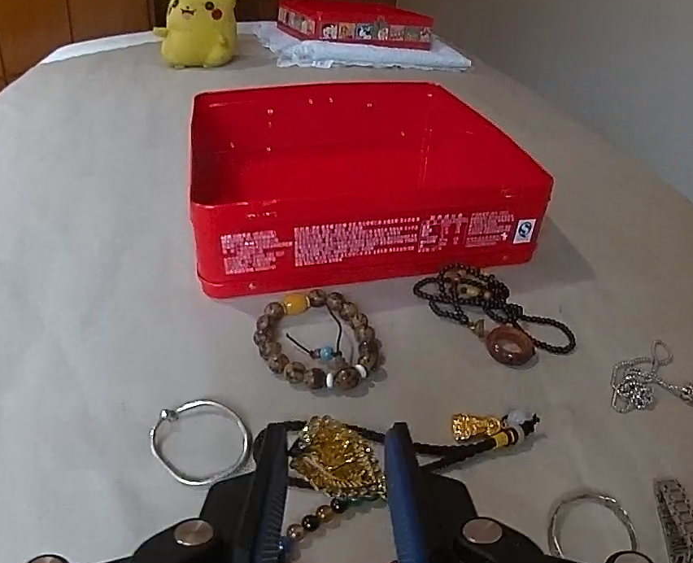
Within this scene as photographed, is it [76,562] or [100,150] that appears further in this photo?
[100,150]

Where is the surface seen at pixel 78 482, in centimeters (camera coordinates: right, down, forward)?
(-12.7, 9.4, 19.8)

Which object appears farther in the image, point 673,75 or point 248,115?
point 673,75

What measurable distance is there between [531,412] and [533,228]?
0.148m

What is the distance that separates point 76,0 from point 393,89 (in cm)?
199.9

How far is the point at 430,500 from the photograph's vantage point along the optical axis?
0.278 feet

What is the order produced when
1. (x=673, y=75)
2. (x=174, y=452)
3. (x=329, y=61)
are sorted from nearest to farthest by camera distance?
(x=174, y=452)
(x=329, y=61)
(x=673, y=75)

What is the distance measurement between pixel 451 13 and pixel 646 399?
2.227m

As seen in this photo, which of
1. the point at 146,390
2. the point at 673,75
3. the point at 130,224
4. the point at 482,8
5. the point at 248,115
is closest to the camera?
the point at 146,390

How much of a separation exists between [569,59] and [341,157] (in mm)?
1276

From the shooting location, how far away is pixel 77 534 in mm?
177

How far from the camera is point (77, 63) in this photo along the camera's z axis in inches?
33.00

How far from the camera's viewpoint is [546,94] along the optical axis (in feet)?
5.008

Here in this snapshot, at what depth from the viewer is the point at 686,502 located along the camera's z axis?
7.89 inches

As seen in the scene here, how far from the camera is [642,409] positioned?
0.252 m

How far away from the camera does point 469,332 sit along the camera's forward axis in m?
0.296

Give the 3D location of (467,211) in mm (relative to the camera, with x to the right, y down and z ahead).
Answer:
(79, -46, 318)

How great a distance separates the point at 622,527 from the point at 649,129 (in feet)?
4.114

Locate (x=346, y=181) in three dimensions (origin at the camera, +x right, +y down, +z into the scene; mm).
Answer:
(0, -90, 443)

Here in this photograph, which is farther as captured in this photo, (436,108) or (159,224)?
(436,108)

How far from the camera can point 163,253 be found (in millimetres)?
343

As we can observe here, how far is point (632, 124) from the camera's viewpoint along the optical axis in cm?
117.0

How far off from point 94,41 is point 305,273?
113.0 cm
